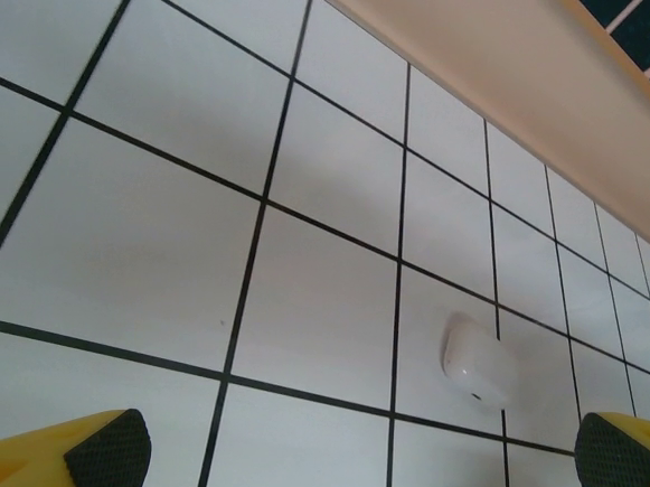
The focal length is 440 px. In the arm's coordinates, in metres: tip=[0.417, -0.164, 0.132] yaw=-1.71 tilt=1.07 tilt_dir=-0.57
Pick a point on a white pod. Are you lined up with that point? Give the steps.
White pod: at (476, 363)
Spot straight below the gripper: (181, 458)
Error right in the picture ~ 0.165 m
Error up in the picture ~ 0.061 m
Picture right, in the arm's axes = (cos(yaw), sin(yaw)) = (cos(-1.71), sin(-1.71)) = (-0.139, -0.990)
Picture up, in the arm's axes = (-sin(yaw), cos(yaw)) = (0.990, -0.139)
Move = error right * picture right + error up * picture up = 0.165 * (-0.139, -0.990) + 0.061 * (0.990, -0.139) = (0.037, -0.172) m
New position = tip + move = (0.417, -0.164) + (0.037, -0.172) = (0.454, -0.336) m
Distance to move = sqrt(0.037**2 + (-0.172)**2) = 0.176 m
Lined up (within 0.02 m)? 0.176 >= 0.02, so no
